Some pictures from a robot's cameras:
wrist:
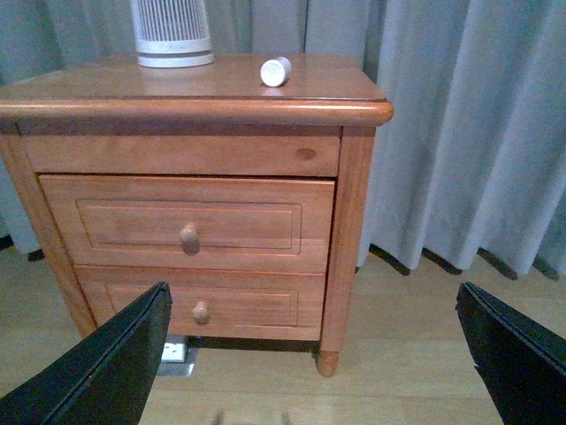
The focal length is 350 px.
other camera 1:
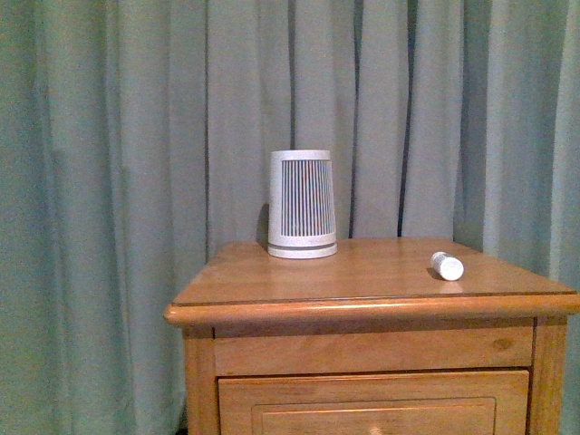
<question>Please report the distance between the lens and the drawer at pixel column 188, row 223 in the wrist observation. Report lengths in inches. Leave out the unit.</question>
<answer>18.4</answer>
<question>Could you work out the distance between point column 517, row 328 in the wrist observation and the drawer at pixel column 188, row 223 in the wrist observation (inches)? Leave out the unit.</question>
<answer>16.8</answer>
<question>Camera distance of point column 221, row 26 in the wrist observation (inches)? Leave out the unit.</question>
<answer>27.8</answer>
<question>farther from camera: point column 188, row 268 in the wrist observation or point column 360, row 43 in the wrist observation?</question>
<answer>point column 360, row 43 in the wrist observation</answer>
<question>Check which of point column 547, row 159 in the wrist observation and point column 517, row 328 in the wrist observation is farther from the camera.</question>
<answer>point column 547, row 159 in the wrist observation</answer>
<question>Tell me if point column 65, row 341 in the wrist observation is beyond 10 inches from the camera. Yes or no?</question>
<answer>yes</answer>
